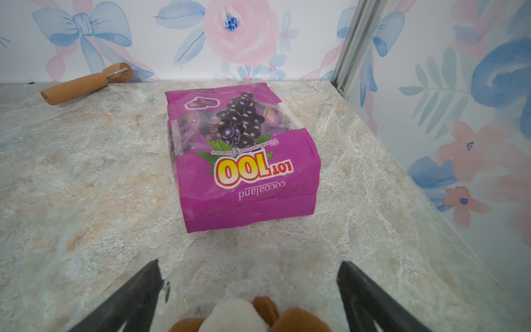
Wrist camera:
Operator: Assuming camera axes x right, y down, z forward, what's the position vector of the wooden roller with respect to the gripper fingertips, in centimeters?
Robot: (-24.8, -20.8, 24.3)
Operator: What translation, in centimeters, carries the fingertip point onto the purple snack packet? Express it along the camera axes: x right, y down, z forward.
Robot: (-0.8, -5.5, 7.5)
